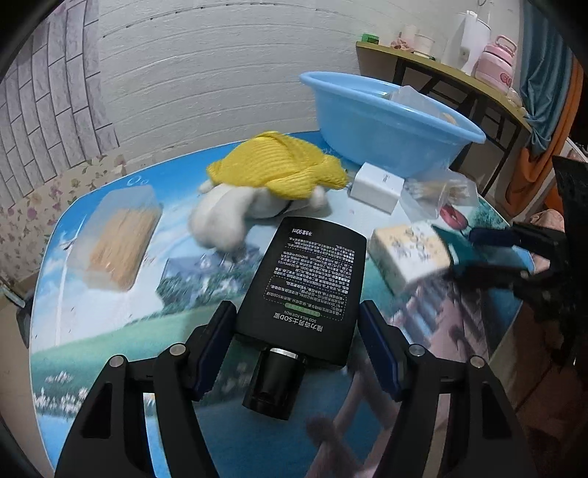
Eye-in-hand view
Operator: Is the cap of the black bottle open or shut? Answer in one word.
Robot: Shut
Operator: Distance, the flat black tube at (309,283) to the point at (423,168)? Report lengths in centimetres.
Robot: 19.1
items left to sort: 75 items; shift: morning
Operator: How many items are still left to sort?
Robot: There are 75 items left to sort.
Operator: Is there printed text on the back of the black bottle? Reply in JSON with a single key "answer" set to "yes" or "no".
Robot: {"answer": "yes"}
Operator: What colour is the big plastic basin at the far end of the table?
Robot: The big plastic basin is light blue.
